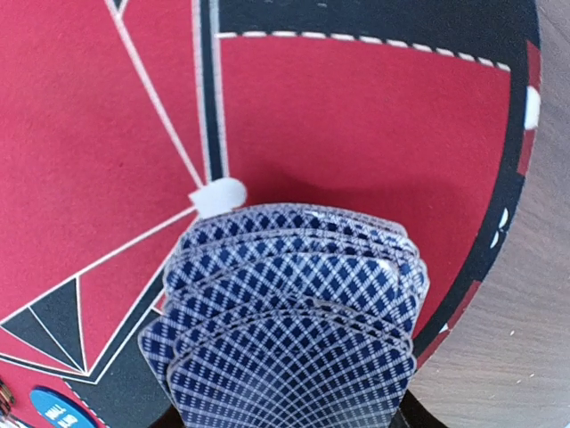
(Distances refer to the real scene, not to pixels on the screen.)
The direct distance between pixel (264,37) and pixel (404,61) works out to 3.8 centimetres.
Pixel (317,73) has a depth from the camera of 7.2 centimetres.
The z-distance from the camera to pixel (404,61) is 7.1 centimetres.
